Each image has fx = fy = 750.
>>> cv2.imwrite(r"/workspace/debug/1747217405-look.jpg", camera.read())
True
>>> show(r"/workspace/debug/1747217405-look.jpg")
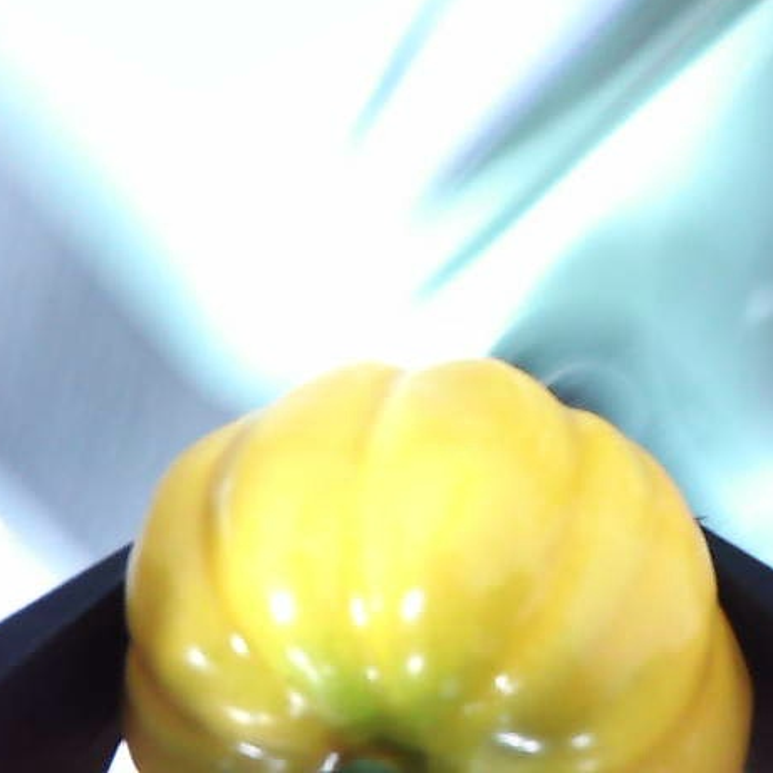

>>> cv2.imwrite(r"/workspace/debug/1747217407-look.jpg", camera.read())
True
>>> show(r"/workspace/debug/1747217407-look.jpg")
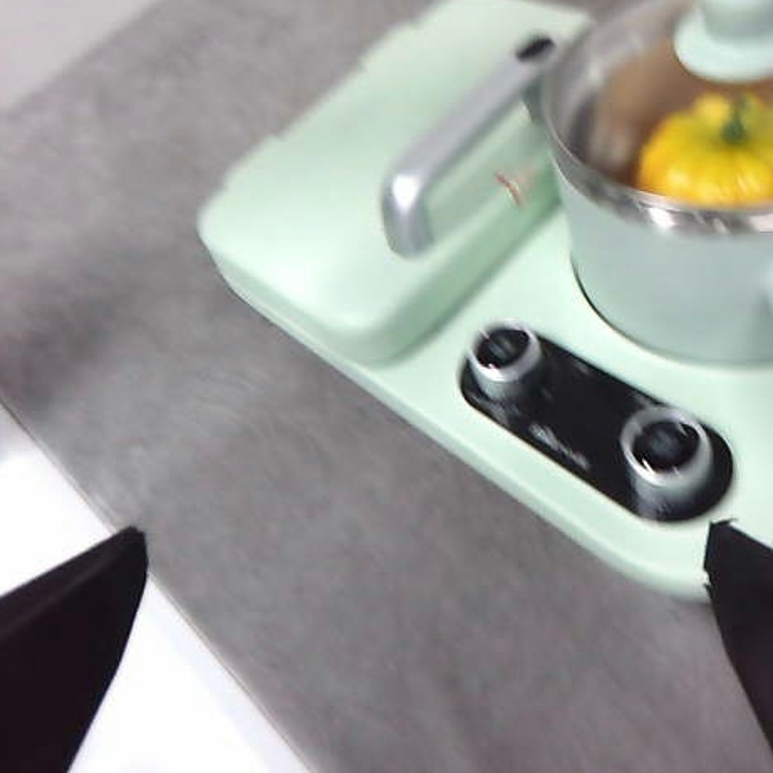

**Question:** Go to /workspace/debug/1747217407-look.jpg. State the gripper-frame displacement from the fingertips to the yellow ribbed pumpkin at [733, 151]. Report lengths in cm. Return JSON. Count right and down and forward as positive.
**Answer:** {"right_cm": 13.5, "down_cm": -4.0, "forward_cm": 24.1}

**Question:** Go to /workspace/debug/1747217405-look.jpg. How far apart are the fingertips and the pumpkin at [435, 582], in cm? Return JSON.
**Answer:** {"estimate_cm": 4.4}

